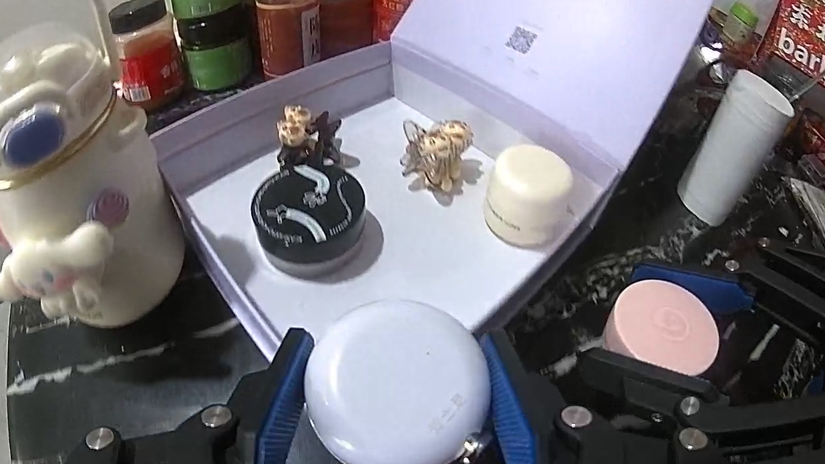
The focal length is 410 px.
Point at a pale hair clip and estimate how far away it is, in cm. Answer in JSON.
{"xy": [437, 152], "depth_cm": 26.4}
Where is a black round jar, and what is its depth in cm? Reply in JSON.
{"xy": [310, 213], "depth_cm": 22.6}
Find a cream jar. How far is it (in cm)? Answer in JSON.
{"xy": [529, 193], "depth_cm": 22.9}
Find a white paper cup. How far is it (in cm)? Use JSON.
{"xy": [733, 147], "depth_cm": 24.6}
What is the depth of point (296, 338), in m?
0.109
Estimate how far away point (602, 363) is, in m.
0.127
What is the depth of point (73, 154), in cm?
12.8
